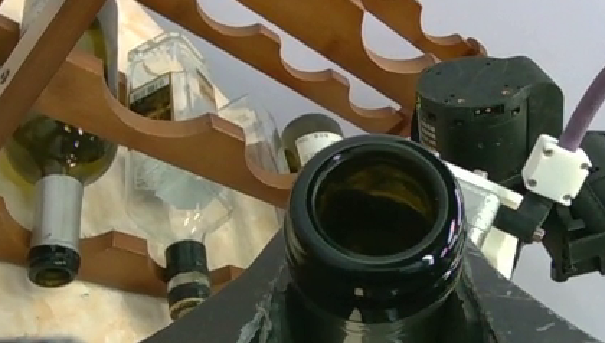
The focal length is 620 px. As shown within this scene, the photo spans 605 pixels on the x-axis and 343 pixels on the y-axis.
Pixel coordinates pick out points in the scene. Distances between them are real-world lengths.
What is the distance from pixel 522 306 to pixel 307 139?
592mm

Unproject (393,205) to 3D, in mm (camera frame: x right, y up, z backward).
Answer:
(16, -6, -109)

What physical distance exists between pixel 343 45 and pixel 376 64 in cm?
2.7

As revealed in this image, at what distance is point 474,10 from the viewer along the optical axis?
2.434ft

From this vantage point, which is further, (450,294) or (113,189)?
(113,189)

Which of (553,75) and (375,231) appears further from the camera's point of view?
(553,75)

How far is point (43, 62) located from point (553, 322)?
0.294 metres

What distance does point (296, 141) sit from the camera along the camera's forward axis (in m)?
0.684

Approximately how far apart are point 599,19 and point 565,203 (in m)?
0.480

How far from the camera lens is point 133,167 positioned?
534mm

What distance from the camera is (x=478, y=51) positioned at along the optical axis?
648 millimetres

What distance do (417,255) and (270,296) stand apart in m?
0.023

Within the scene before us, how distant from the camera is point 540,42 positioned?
0.718m

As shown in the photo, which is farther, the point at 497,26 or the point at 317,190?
the point at 497,26

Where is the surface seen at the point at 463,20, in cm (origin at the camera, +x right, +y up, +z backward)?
(20.0, 18.7, -75.0)

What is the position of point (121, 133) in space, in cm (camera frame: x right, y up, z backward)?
(-10.1, 2.2, -36.6)

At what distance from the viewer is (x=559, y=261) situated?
0.323 metres

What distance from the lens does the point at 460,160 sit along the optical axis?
298 mm

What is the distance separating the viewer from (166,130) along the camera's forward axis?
14.88 inches

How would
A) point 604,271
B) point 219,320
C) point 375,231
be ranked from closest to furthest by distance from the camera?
point 219,320 → point 375,231 → point 604,271

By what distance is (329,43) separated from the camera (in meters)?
0.360

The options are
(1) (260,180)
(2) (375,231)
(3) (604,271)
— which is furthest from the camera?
(1) (260,180)

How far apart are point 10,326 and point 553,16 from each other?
0.632 metres
